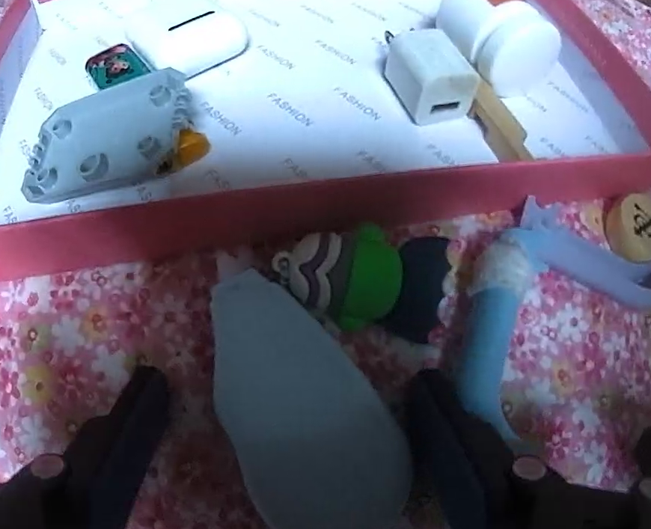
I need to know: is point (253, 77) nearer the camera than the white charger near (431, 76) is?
no
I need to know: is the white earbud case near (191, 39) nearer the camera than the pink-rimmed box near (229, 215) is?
no
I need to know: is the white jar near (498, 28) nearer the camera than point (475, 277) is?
no
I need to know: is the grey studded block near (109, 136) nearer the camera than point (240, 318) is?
no
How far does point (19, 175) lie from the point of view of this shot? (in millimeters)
approx. 148 millimeters
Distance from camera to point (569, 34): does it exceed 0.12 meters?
yes
